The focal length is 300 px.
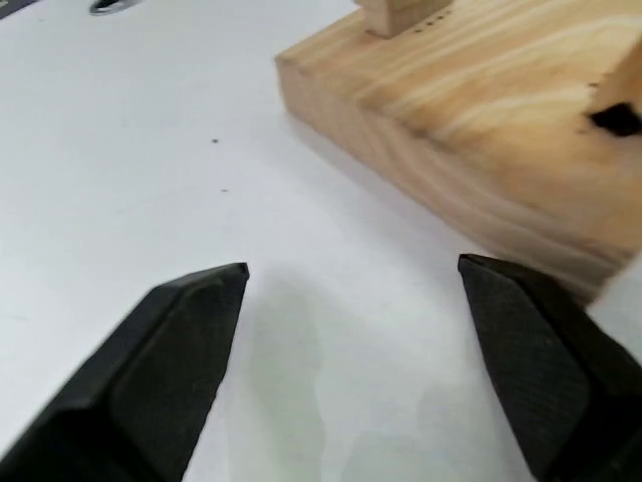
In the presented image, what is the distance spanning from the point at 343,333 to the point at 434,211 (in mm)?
57

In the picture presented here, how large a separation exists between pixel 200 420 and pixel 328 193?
0.300 ft

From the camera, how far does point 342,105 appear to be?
122 mm

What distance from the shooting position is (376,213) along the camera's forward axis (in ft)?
0.39

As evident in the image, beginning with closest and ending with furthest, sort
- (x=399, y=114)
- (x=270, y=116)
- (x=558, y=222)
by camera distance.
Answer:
1. (x=558, y=222)
2. (x=399, y=114)
3. (x=270, y=116)

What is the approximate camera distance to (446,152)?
0.304ft

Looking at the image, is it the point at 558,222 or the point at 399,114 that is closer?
the point at 558,222

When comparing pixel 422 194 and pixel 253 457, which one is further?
pixel 422 194

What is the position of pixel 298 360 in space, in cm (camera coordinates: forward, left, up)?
(9.4, 1.1, -3.2)

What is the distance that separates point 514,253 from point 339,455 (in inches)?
3.03

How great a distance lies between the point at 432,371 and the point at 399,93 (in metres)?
0.10

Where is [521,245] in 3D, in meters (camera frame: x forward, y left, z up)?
(0.089, -0.054, 0.003)

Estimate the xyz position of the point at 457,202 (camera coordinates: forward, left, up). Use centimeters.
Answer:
(10.1, -4.1, 1.8)

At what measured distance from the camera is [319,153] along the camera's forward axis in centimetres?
14.2

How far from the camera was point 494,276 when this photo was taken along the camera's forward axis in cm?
7.4

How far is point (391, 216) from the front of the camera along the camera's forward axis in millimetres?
118

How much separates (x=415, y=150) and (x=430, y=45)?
6.0 cm

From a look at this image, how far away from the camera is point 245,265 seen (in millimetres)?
89

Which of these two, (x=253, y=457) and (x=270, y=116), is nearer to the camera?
(x=253, y=457)

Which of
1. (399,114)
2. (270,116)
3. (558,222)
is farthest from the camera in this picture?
(270,116)

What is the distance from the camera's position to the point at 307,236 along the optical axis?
118 mm

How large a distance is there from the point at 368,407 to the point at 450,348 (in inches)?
1.17

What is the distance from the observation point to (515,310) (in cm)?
6.8
